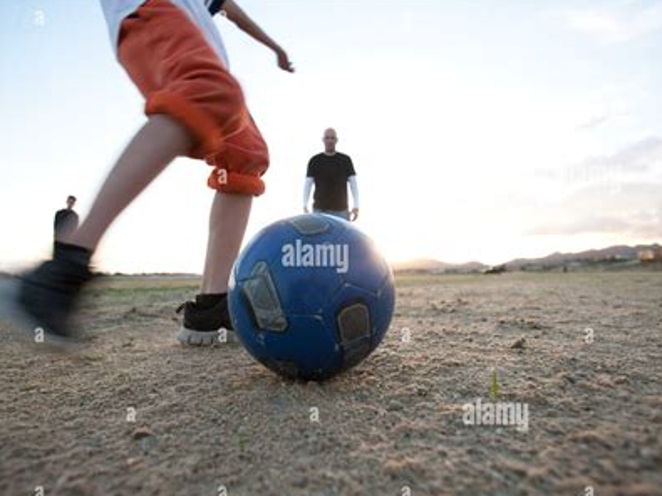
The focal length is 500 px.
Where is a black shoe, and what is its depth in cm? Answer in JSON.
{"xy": [46, 295], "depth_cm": 95.0}
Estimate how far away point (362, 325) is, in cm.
111.3
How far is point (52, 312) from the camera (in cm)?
94.9
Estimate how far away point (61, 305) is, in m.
0.953
